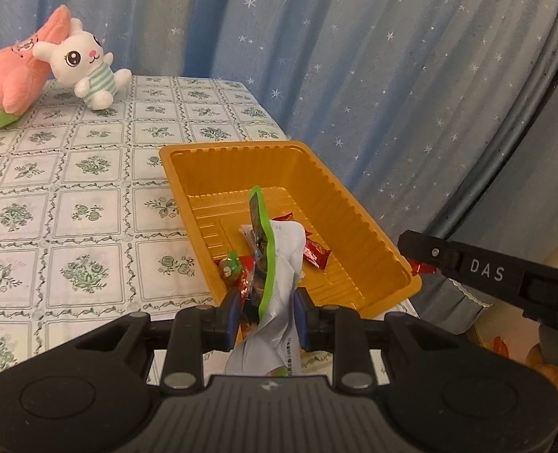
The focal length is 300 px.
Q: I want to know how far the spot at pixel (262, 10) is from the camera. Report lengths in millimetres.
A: 604
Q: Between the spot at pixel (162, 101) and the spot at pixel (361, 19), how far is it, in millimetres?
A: 551
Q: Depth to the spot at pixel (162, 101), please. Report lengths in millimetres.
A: 523
